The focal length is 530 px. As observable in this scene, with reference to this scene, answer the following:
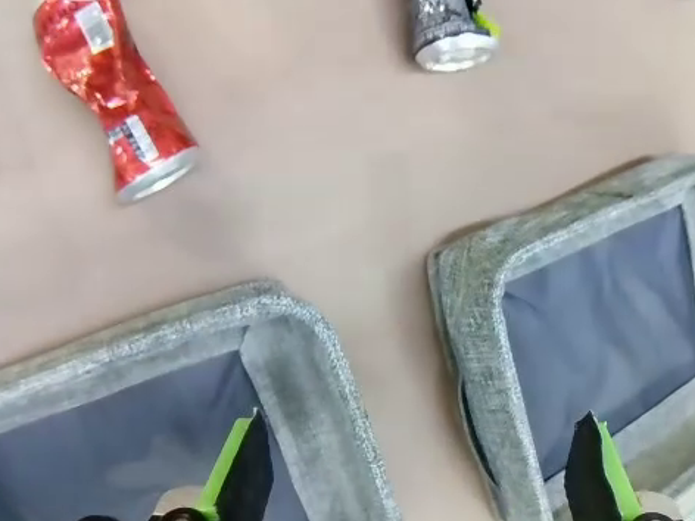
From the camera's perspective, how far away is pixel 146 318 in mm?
289

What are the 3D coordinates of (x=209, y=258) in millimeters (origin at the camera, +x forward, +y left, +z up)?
(302, 80, 2)

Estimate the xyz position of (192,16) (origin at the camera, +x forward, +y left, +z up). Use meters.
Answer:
(0.297, 0.097, 0.150)

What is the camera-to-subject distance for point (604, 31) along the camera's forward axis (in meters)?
0.38

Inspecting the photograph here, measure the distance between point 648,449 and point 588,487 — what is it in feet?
1.14

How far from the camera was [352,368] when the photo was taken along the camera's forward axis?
1.059ft

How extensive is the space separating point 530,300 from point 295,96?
204 mm

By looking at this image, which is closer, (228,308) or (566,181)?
(228,308)

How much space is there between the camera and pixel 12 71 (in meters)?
0.27

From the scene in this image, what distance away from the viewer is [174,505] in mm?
101

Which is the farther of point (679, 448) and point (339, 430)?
point (679, 448)

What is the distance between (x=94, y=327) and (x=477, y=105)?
0.28 m

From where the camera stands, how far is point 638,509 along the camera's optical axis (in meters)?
0.09

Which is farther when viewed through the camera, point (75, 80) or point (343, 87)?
point (343, 87)

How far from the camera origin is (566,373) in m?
0.36

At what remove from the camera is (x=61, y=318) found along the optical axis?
0.918 ft

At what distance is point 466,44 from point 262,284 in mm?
184
